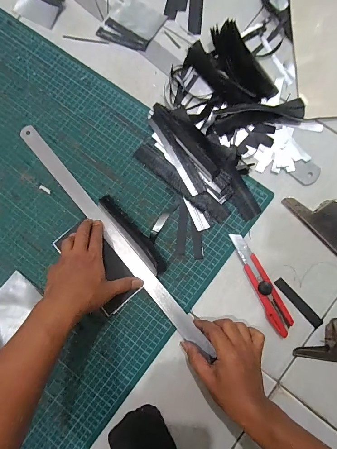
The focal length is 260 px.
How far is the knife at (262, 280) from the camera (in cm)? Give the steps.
Edges: (229, 234), (287, 336)
Real size across the line of sight: about 19.0 cm
Size in the image = sqrt((287 - 229)^2 + (336 - 234)^2) = 117 px
Depth = focal length * real size / size in the image = 260 * 19.0 / 117 = 42.2 cm
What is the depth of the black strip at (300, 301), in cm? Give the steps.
Edges: (277, 279), (320, 326)
Real size across the line of sight: about 10.2 cm
Size in the image = sqrt((320 - 277)^2 + (326 - 279)^2) = 64 px
Depth = focal length * real size / size in the image = 260 * 10.2 / 64 = 41.4 cm
